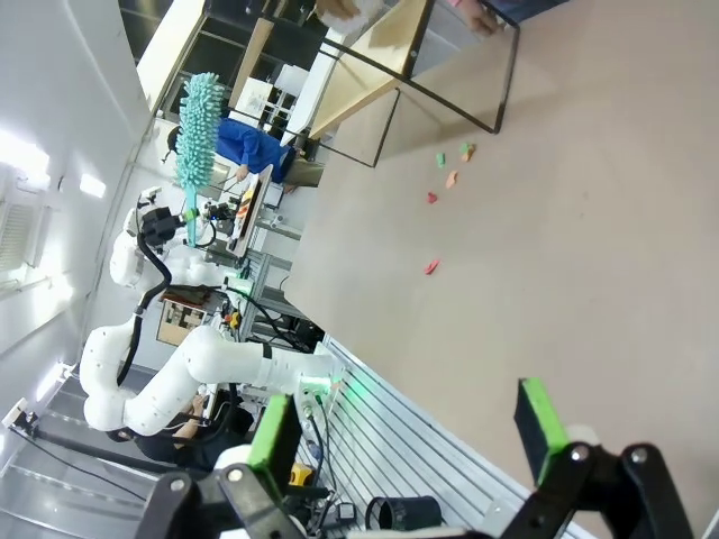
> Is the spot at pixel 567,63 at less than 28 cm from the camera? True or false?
false
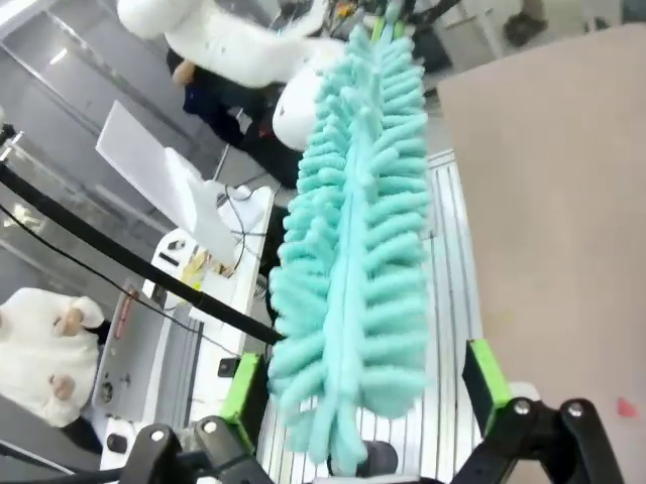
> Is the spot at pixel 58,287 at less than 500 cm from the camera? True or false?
true
